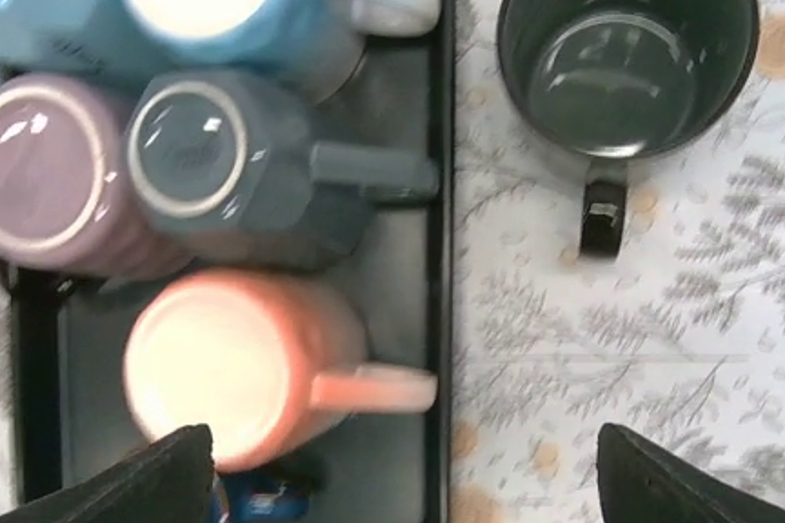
Which direction in the image, down or up, should the pink mug seen at (253, 356) be moved toward the small dark blue mug seen at (246, 498)? Answer: down
Keeping the gripper fixed, which way in the image must the pink mug seen at (253, 356) be moved to line up with it: left or right? Answer: right
If the gripper travels 12 centimetres the way it's pointing, do its fingertips pass the point level with the pink mug seen at (253, 356)? (Y/N) Answer: Y
Which lateral direction should the small dark blue mug seen at (246, 498) be displaced in so that it is horizontally centred in the frame, the camera remaining stationary? Answer: right
